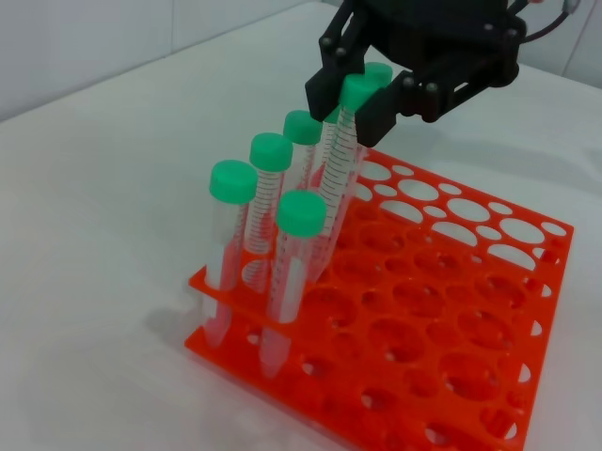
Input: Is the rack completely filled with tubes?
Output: No, many of its holes are empty.
Input: How far does the camera sit from the rack @ (423, 377) (centimetres)? Round it. Use a full sentence.
Output: The z-distance from the camera to the rack @ (423, 377) is 26 cm.
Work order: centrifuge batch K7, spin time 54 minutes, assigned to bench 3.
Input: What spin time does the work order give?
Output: 54 minutes
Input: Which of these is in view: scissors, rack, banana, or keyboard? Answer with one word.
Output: Rack
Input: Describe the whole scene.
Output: A red rack with many round holes sits on a pale surface, with several clear, green-capped tubes standing along one side. A black gripper reaches in from the top and is at one of the tubes.
